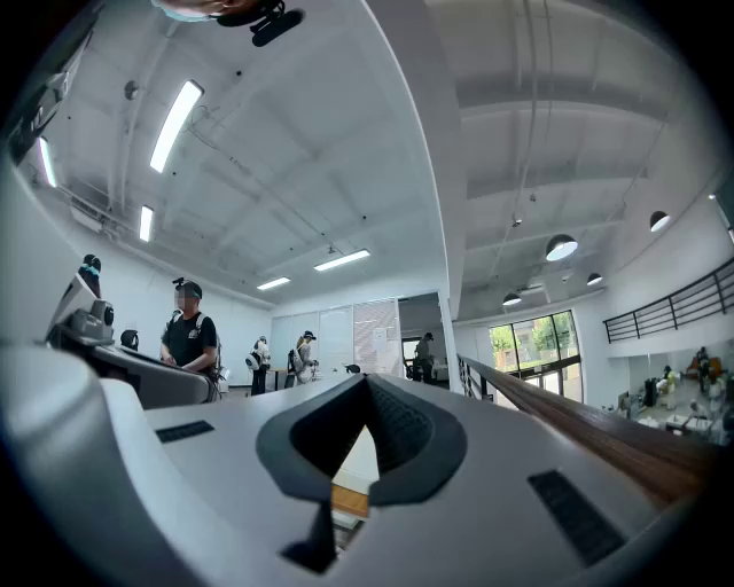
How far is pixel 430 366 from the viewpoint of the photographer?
3378 mm

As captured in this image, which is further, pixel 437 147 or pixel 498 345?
pixel 498 345

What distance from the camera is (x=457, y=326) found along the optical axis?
5359 millimetres

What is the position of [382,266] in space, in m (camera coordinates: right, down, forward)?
(0.381, -0.546, 4.120)

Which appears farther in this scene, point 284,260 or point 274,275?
point 274,275

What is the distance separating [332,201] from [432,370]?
158.01 inches

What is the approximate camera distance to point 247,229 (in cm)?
327.4

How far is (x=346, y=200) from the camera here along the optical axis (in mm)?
2828

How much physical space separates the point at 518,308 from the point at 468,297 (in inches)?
68.80

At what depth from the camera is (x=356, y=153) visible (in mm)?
2069

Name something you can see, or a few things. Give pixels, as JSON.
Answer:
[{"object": "railing", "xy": [574, 419]}]

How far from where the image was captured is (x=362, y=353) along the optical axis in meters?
3.576

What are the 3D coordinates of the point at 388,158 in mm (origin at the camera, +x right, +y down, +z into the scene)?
(314, -1905, 2152)

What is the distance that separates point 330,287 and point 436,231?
2.962 m

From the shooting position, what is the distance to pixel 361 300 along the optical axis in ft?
13.181

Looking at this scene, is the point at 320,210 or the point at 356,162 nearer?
the point at 356,162

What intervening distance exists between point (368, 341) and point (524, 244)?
4556 mm

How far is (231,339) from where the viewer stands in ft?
13.430
